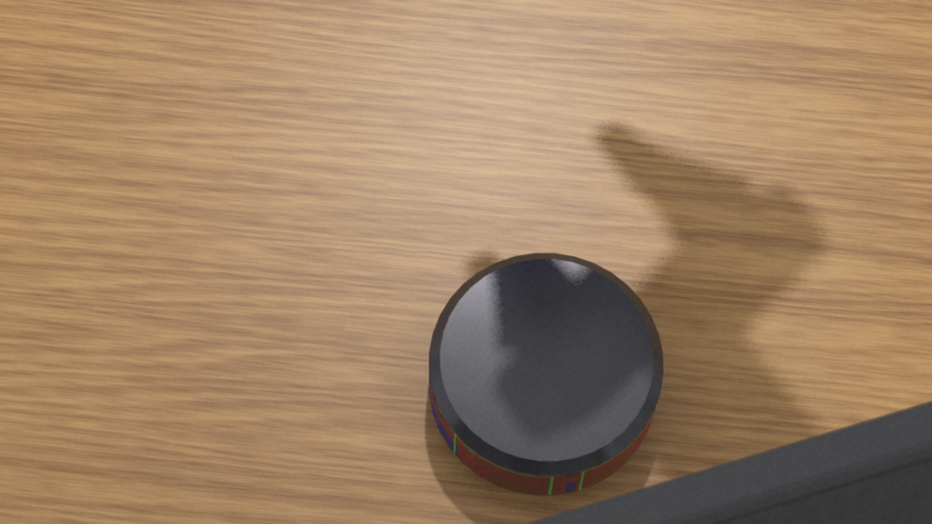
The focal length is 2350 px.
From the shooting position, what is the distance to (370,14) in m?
0.94

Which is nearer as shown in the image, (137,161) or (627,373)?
(627,373)

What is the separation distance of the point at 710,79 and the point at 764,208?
0.190 feet

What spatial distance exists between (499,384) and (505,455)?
0.03 meters

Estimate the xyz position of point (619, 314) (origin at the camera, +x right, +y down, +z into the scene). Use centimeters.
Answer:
(5.6, 1.9, 85.3)

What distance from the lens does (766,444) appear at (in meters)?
0.87

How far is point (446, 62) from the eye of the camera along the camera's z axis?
3.042ft

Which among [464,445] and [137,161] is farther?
[137,161]

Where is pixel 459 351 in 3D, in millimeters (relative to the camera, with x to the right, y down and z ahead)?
(-2, 32, 847)

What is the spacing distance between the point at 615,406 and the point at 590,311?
37mm

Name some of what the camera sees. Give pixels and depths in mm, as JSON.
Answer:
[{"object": "can", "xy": [545, 373], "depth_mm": 844}]

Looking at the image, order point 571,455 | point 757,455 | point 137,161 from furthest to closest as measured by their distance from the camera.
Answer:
point 137,161
point 571,455
point 757,455

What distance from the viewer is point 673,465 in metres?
0.87

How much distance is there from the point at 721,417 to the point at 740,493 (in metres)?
0.46

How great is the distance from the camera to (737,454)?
87.0 centimetres

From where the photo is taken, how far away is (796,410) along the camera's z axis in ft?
2.88

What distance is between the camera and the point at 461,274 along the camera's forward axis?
89.5cm

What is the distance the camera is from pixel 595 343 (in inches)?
33.40
